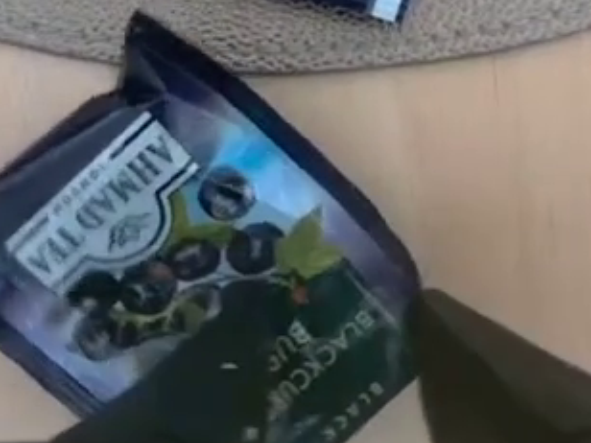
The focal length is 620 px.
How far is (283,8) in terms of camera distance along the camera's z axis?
0.305 ft

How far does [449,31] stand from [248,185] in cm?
3.9

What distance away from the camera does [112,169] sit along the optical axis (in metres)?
0.090

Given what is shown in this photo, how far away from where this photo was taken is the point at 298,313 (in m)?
0.095

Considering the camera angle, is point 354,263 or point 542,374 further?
point 354,263

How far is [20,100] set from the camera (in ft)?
0.313

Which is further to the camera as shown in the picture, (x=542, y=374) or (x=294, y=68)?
(x=294, y=68)

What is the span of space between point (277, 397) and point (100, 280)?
32 mm

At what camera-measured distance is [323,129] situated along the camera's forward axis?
0.098 meters

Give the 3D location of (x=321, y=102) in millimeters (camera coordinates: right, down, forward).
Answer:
(4, -19, 97)

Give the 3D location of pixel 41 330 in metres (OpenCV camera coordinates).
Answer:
(-0.038, 0.016, 0.093)

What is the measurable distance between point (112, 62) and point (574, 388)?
77 mm

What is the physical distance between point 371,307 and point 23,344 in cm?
5.3

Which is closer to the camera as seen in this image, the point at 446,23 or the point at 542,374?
the point at 542,374

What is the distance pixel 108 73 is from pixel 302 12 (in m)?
0.031

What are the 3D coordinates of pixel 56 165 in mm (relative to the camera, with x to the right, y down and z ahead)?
(-35, -8, 90)

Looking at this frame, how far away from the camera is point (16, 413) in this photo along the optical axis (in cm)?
10.4

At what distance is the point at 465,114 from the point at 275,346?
0.154 ft

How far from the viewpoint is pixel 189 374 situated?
72 mm

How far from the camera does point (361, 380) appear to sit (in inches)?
3.87

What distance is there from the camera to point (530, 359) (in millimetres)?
78
